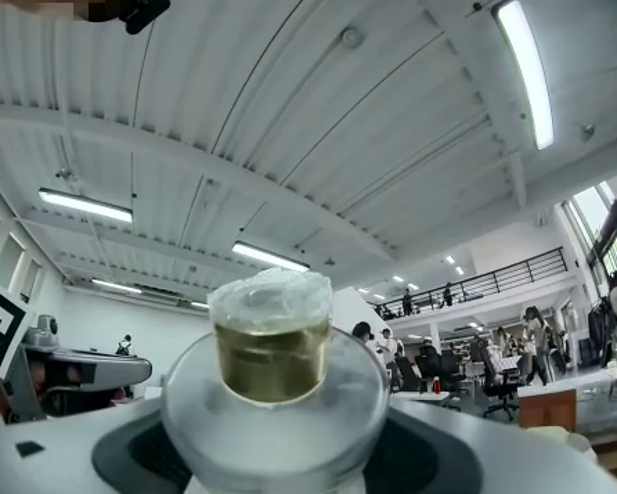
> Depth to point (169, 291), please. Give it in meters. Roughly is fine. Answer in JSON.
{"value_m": 4.39}
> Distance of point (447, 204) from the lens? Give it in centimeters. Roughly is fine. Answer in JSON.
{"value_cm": 244}
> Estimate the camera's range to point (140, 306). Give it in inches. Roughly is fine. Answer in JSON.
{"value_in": 166}
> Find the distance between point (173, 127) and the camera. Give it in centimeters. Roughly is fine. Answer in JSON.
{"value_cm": 148}
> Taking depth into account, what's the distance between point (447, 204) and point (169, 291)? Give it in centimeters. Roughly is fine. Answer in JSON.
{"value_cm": 575}
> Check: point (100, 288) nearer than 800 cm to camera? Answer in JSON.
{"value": true}
